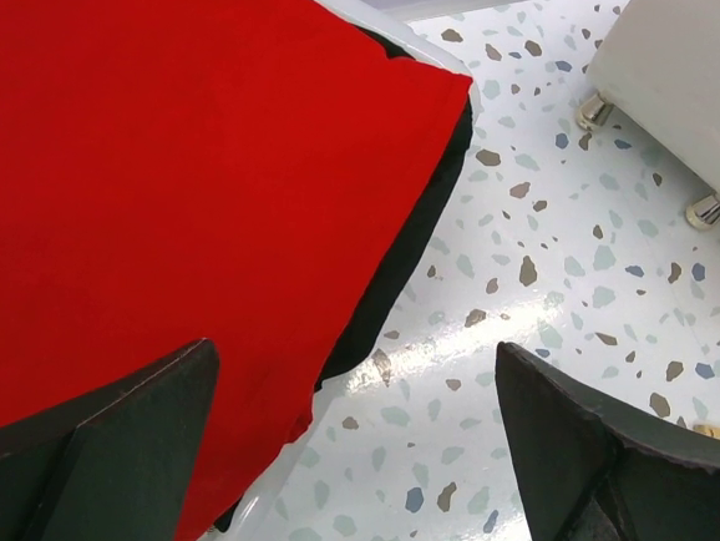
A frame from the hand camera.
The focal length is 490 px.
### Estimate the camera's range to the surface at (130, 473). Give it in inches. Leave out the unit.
3.8

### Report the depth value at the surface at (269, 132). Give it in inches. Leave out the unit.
9.5

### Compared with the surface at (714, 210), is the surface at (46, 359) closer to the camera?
yes

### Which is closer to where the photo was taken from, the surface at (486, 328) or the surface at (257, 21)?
surface at (257, 21)

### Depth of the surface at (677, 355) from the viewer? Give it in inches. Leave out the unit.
14.3

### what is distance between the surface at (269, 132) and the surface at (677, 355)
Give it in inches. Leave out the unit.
13.5

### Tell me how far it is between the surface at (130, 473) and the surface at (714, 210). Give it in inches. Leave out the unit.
18.4

